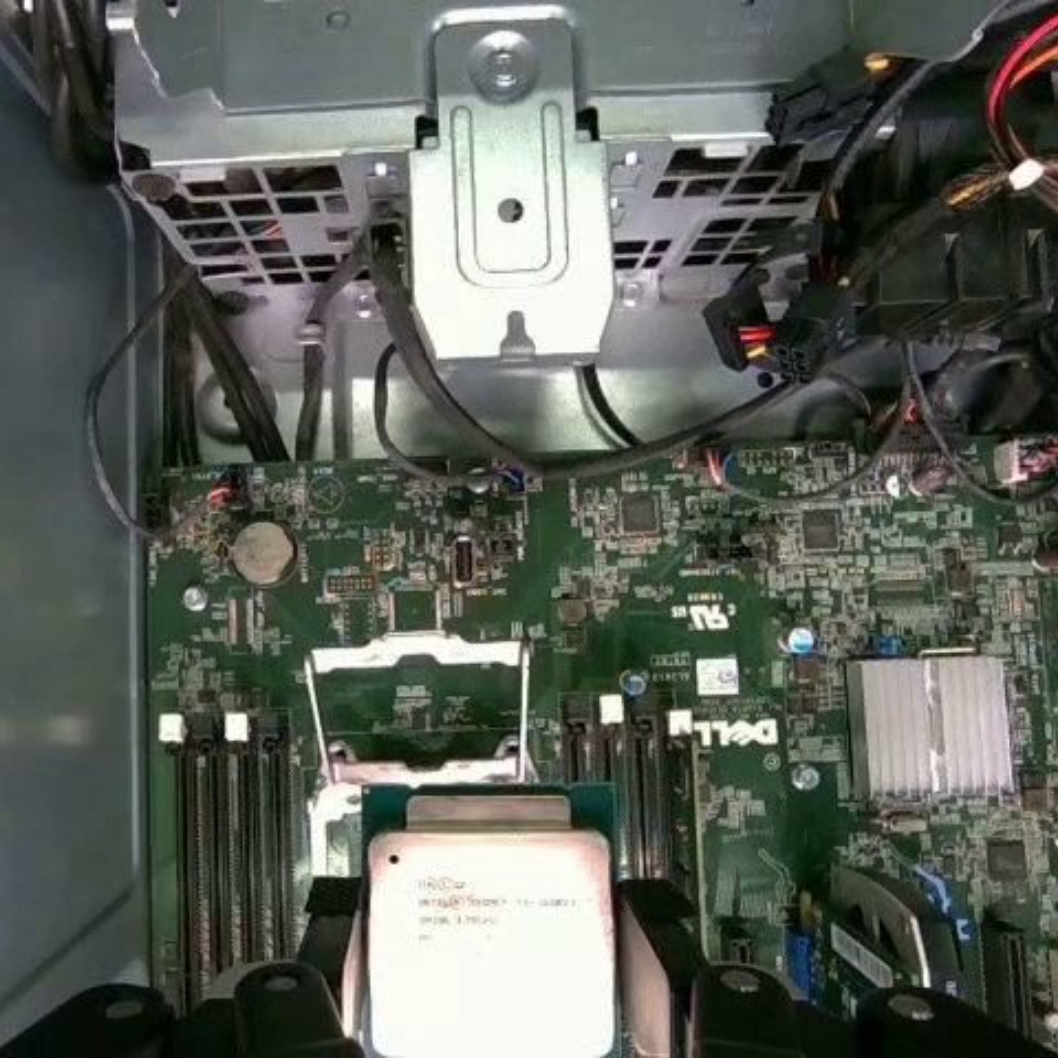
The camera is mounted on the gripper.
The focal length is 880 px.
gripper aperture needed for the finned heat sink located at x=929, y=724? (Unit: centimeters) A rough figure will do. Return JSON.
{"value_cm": 5}
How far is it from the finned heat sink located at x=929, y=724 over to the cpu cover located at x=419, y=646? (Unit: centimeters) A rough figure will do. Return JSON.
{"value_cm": 16}
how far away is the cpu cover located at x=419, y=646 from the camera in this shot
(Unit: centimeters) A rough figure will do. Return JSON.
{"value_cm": 28}
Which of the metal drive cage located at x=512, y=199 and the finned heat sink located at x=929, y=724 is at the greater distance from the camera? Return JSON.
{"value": "finned heat sink"}
